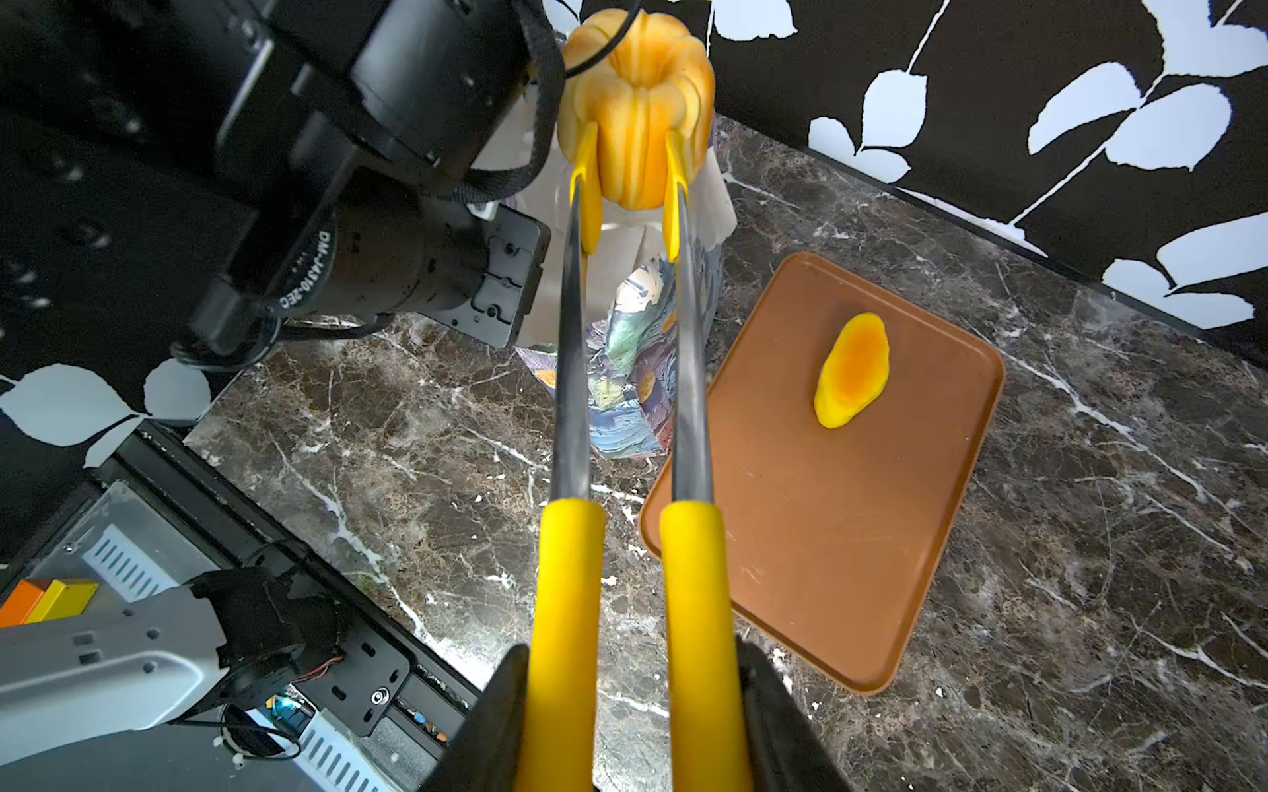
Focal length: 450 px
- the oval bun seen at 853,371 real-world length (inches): 4.8
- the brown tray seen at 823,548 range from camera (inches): 17.4
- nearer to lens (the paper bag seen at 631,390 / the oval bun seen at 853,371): paper bag
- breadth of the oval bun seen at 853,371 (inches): 2.4
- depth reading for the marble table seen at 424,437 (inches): 19.2
